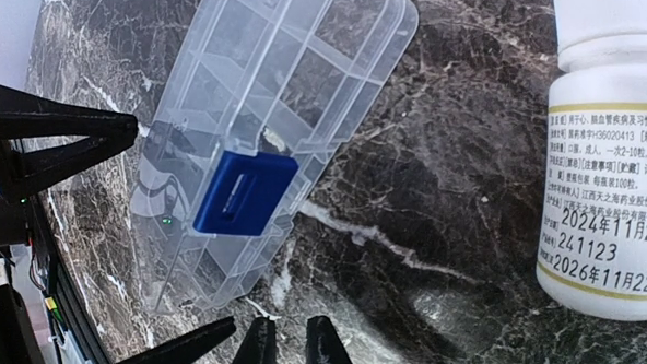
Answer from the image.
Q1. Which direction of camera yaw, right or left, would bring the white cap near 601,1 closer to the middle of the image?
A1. Right

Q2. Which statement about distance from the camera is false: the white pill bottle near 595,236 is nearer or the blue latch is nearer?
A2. The blue latch is nearer

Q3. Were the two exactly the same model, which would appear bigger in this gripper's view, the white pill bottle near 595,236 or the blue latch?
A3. The white pill bottle

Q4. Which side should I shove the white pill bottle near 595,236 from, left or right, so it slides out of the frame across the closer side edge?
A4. Left

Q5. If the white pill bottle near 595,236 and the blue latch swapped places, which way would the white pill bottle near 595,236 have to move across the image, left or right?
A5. Left

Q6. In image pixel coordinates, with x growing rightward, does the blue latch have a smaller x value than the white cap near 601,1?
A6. Yes

